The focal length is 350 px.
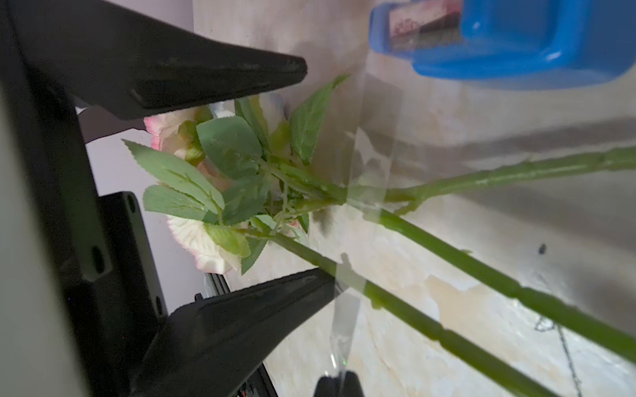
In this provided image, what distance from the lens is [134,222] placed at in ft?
0.462

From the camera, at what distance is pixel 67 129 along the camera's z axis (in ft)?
0.342

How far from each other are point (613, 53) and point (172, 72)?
0.382 ft

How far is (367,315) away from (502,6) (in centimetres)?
15.7

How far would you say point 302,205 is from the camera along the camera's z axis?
177mm

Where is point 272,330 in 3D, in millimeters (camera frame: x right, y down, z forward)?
(-15, 41, 116)

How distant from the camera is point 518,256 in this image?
10.5 cm

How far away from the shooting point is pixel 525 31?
65mm

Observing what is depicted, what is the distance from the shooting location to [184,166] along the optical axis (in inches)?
7.00

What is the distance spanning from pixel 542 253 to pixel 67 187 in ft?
0.439

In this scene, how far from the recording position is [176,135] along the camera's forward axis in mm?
235

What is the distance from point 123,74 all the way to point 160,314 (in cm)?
8.4

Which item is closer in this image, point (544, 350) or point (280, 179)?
point (544, 350)

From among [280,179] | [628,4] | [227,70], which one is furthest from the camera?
[280,179]

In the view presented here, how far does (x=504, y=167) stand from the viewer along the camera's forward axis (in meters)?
0.106

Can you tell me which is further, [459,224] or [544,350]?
[459,224]

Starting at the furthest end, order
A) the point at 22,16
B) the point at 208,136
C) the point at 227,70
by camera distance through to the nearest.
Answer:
the point at 208,136 → the point at 227,70 → the point at 22,16

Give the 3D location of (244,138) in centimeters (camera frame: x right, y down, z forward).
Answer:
(-4.2, -3.3, 20.7)

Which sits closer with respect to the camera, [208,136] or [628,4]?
[628,4]

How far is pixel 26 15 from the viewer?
3.60 inches

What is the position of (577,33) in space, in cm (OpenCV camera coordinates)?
(5.1, -3.0, 6.5)

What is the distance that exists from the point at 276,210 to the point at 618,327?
14.3 centimetres

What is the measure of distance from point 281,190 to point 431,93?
0.090 metres
